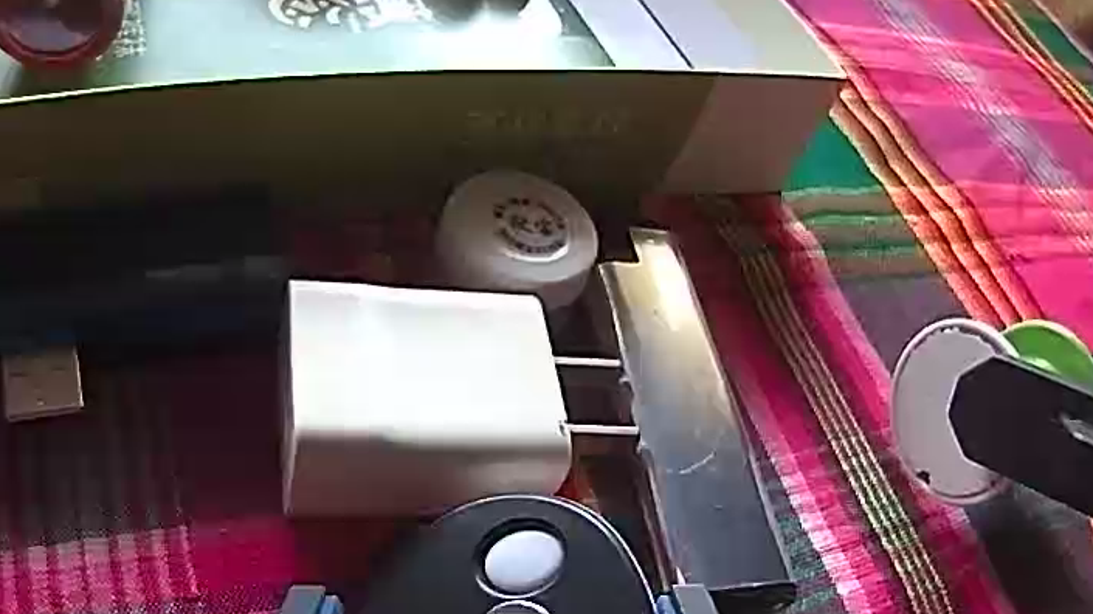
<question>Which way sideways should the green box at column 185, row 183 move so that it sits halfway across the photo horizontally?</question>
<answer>Right.</answer>
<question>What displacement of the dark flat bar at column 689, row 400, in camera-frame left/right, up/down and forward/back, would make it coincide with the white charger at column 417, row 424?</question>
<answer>43 mm left; 2 mm down; 28 mm back.</answer>
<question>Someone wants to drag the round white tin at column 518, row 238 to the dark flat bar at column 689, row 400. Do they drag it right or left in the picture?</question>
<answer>Right.</answer>
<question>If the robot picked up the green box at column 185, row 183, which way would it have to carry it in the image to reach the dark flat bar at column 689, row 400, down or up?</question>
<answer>Down.</answer>
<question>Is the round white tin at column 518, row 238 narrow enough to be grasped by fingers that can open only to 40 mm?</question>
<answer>Yes.</answer>
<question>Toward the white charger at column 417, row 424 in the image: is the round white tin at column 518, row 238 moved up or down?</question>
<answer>Down.</answer>
